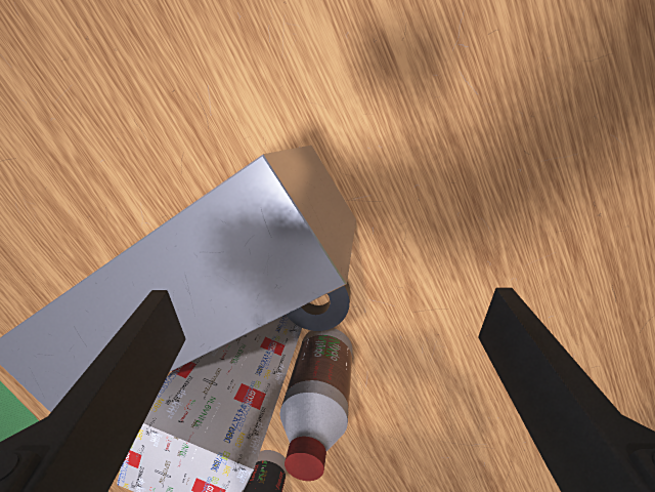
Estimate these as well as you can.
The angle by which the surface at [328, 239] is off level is 90 deg.
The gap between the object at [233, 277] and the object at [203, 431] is 0.2 inches.
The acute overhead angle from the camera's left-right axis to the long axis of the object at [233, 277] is 32 deg.
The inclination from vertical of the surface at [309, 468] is 90 deg.
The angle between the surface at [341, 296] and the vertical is 89 deg.
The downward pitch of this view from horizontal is 69 deg.
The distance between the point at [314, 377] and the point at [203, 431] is 4.0 inches.
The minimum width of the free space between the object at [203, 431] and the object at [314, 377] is 0.3 inches.
